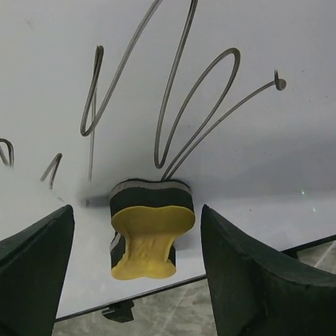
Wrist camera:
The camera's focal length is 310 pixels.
The eraser seen at (148, 234) is located 1.3 cm from the end effector's fingertips.
